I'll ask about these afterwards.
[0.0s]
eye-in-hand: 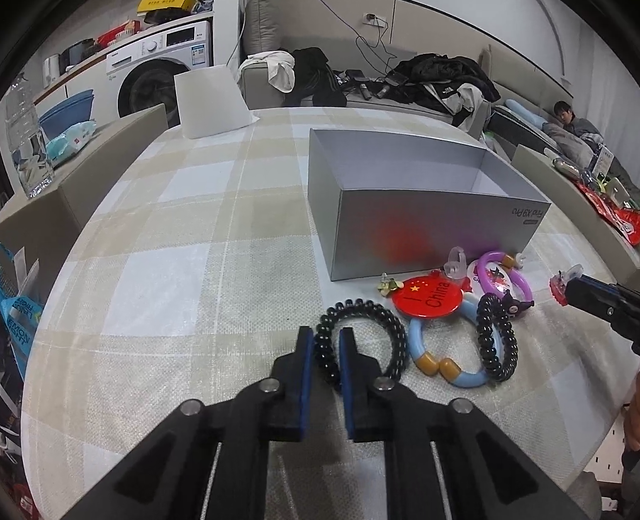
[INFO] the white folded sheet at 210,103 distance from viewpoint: 12.6 inches
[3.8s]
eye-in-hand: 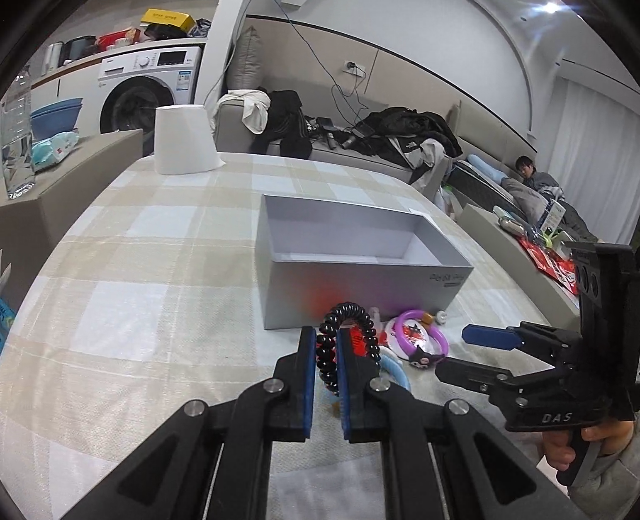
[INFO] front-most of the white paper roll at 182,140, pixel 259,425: pixel 259,425
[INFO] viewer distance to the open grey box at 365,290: 7.1 inches
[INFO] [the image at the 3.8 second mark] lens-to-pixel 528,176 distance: 77.3 inches
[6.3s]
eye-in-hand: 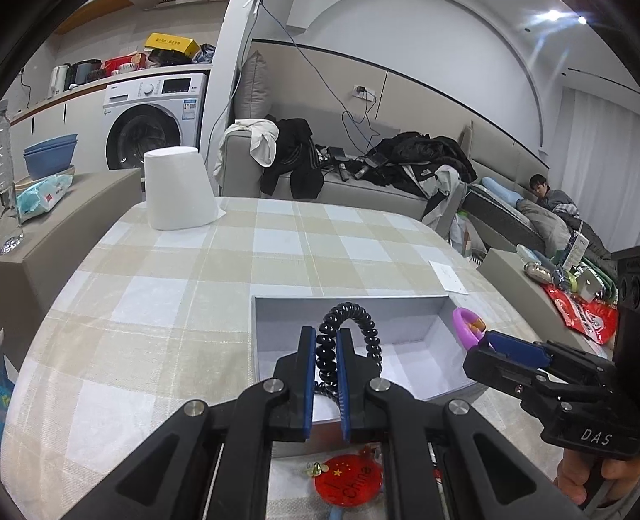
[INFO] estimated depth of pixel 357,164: 50.4 inches
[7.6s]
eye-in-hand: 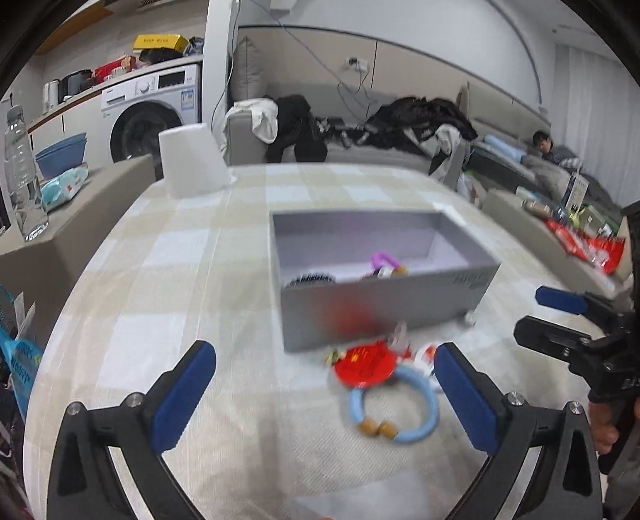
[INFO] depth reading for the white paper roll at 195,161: 14.6 inches
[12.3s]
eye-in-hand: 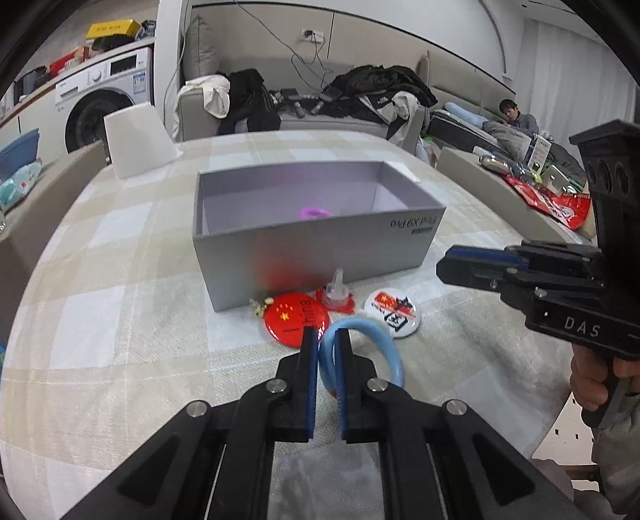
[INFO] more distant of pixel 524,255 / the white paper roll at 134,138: the white paper roll at 134,138
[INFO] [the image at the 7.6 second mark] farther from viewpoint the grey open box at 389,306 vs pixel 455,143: pixel 455,143
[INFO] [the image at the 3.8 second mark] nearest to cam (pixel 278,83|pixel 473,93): pixel 278,83
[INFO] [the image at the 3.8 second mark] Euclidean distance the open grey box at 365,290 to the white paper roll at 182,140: 15.0 inches
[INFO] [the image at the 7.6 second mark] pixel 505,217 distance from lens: 16.3 inches
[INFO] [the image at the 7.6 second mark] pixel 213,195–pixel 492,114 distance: 101.3 inches
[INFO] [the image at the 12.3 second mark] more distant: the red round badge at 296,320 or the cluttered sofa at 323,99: the cluttered sofa
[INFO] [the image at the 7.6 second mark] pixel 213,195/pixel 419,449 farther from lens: pixel 213,195
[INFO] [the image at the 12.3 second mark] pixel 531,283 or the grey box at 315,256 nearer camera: pixel 531,283
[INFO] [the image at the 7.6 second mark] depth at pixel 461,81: 62.7 inches
